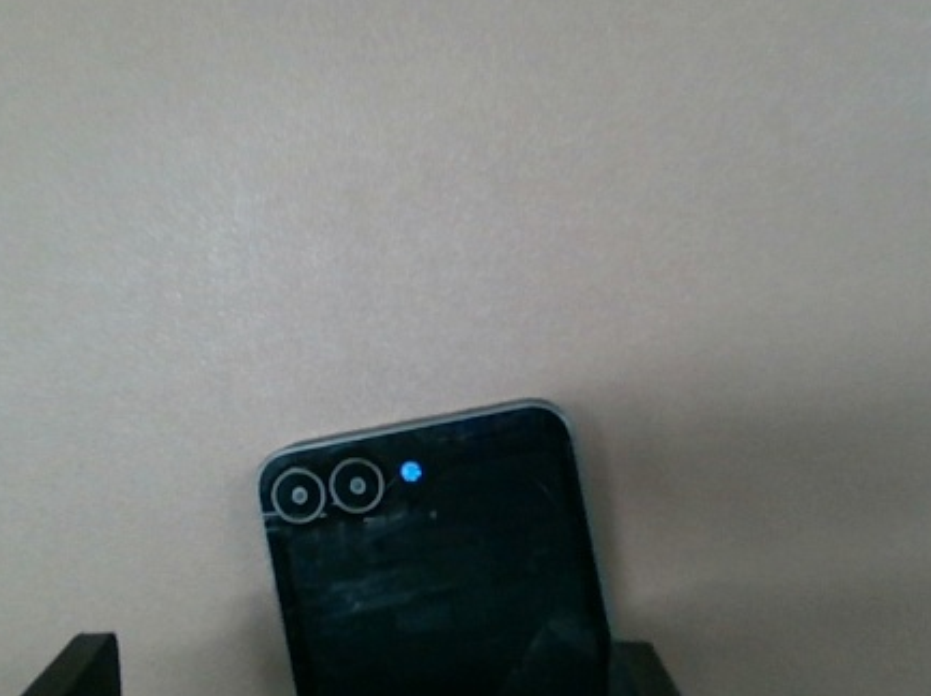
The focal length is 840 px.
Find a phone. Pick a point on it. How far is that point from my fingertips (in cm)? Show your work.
Where the fingertips would meet: at (372, 660), depth ~ 16.4 cm
Phone: at (428, 542), depth ~ 18.9 cm
Ahead = object depth - fingertip depth = 18.9 - 16.4 = 2.5 cm
Right of the fingertips ~ 1.1 cm
Down from the fingertips ~ -1.8 cm
Total distance = sqrt(ahead**2 + right**2 + down**2) = sqrt(2.5**2 + 1.1**2 + (-1.8)**2) = 3.3 cm
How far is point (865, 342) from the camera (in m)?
0.188
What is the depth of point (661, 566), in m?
0.192
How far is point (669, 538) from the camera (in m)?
0.192
